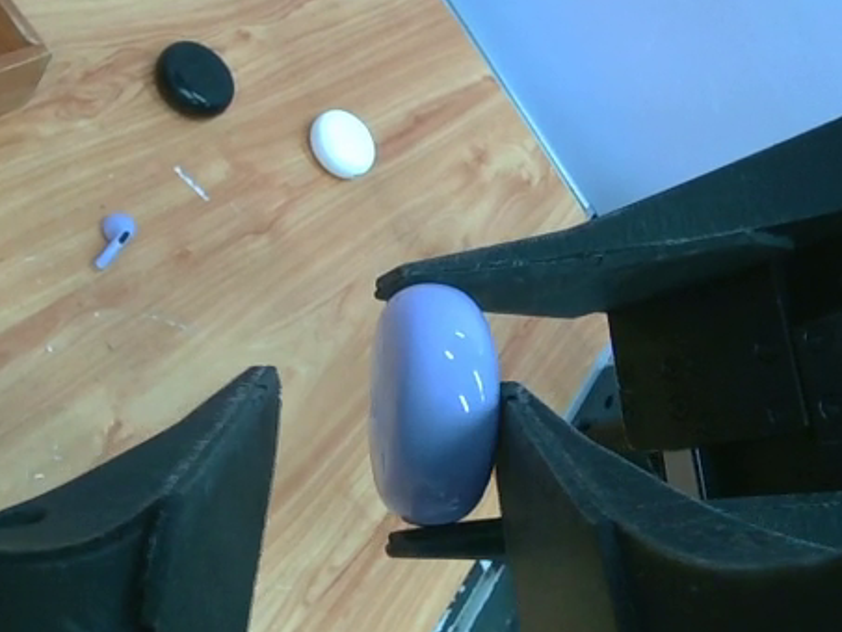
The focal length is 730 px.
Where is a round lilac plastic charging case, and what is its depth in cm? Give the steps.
Pixel: (435, 370)
Opposite edges: (434, 285), (434, 523)
Apparent size = 523 − 285 = 238 px
Physical size ≈ 4.5 cm
Distance = focal length × physical size / apparent size = 730 × 4.5 / 238 = 13.8 cm
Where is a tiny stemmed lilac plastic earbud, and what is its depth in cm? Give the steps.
Pixel: (118, 225)
Opposite edges: (112, 261), (122, 211)
Apparent size = √((122 − 112)² + (261 − 211)²) = 51 px
Physical size ≈ 2.7 cm
Distance = focal length × physical size / apparent size = 730 × 2.7 / 51 = 38.6 cm
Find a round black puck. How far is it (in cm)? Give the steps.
Pixel: (196, 82)
Opposite edges: (157, 79), (233, 79)
Apparent size = 233 − 157 = 76 px
Physical size ≈ 4.7 cm
Distance = focal length × physical size / apparent size = 730 × 4.7 / 76 = 45.1 cm
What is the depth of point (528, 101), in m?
0.797
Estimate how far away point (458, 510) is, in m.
0.135
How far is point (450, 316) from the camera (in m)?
0.136
